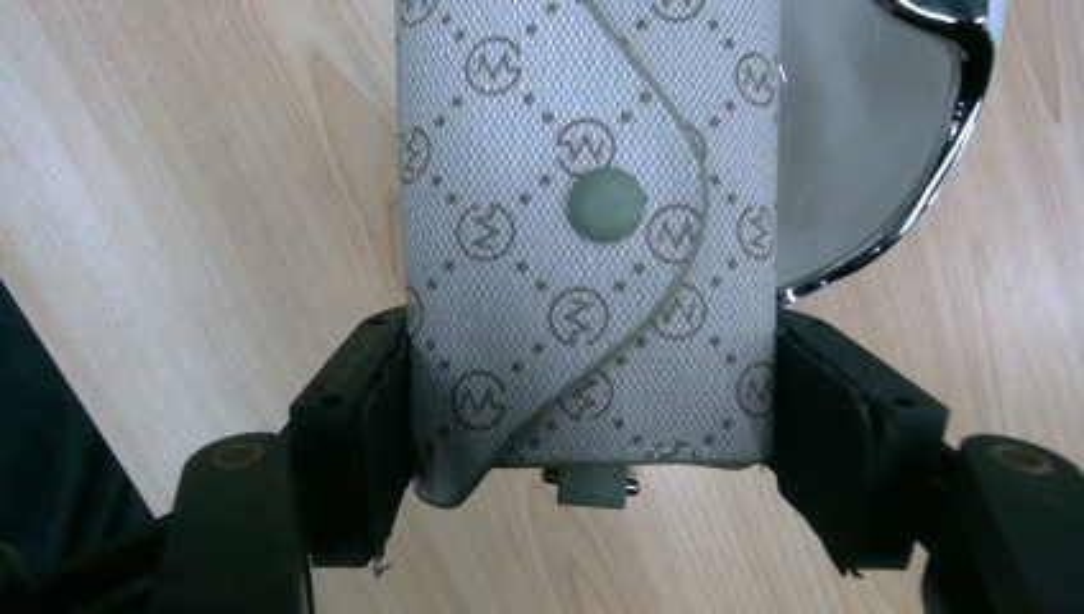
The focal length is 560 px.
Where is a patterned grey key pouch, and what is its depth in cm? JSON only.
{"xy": [589, 108], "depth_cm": 7.8}
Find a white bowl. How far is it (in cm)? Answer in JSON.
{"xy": [885, 60], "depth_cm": 13.6}
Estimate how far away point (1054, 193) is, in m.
0.25
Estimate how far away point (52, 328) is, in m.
0.19
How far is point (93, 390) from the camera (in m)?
0.20
